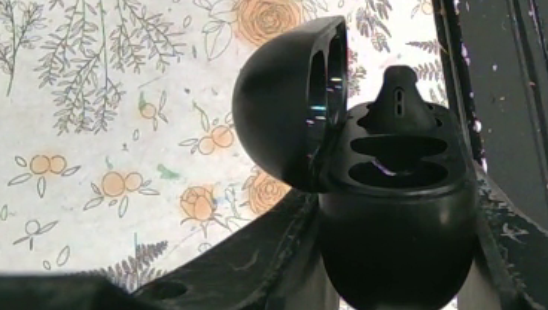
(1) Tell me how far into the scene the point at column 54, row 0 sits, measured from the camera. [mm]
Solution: 377 mm.
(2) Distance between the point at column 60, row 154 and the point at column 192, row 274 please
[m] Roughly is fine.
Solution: 0.29 m.
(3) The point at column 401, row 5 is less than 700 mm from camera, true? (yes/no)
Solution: Yes.
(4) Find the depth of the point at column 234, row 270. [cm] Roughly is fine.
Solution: 9 cm.
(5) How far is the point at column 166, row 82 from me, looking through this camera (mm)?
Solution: 375 mm.
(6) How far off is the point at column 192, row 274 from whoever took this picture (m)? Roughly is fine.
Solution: 0.09 m.
